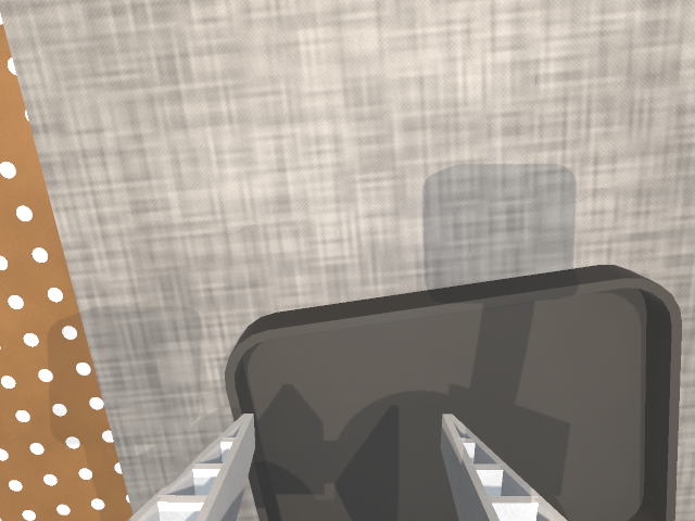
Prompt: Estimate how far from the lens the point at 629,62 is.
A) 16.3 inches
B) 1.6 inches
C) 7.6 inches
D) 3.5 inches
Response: C) 7.6 inches

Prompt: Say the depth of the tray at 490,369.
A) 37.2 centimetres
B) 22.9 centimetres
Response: B) 22.9 centimetres

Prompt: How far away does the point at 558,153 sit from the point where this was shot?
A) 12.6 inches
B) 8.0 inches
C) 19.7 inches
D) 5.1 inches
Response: B) 8.0 inches

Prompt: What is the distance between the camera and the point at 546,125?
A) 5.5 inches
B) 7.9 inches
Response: B) 7.9 inches

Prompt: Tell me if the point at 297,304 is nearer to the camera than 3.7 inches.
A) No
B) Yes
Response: A) No

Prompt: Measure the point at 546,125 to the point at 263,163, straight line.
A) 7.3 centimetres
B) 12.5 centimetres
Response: B) 12.5 centimetres

